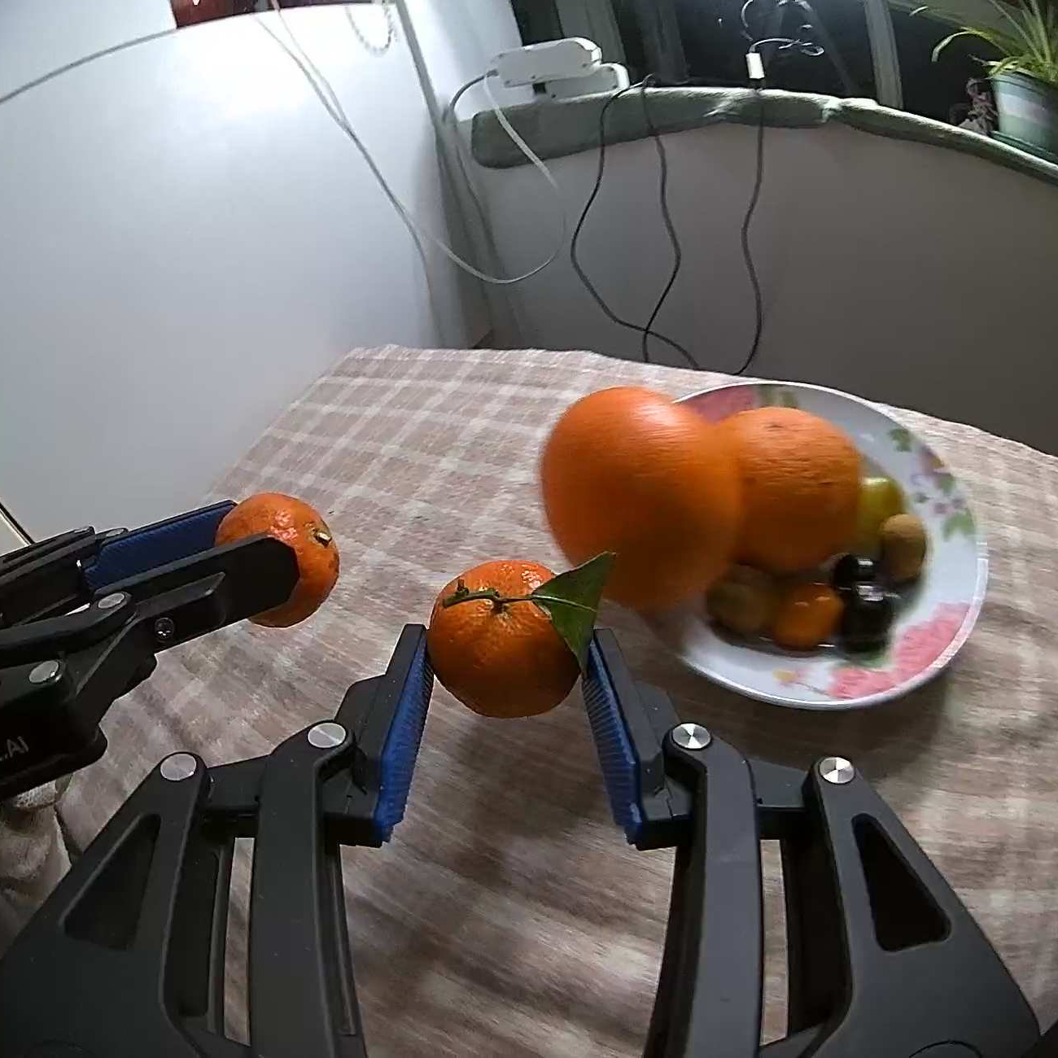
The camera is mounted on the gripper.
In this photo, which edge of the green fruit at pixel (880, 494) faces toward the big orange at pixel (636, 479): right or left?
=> left
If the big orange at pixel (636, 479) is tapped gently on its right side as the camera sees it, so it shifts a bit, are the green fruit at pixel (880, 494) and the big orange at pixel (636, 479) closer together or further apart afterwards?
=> further apart
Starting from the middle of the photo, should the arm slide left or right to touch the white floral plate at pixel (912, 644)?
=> right
